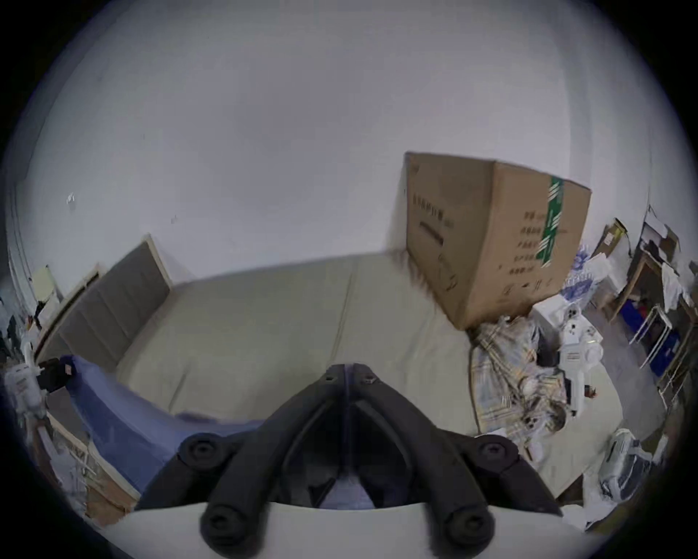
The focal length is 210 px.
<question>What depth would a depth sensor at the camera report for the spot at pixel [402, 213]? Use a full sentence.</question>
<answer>The distance between the lens and the spot at pixel [402, 213] is 97.9cm.</answer>
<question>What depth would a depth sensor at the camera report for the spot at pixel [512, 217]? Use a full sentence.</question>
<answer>The distance between the lens and the spot at pixel [512, 217] is 38.9cm.</answer>
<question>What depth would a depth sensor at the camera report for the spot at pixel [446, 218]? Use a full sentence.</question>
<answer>The distance between the lens and the spot at pixel [446, 218] is 60.6cm.</answer>
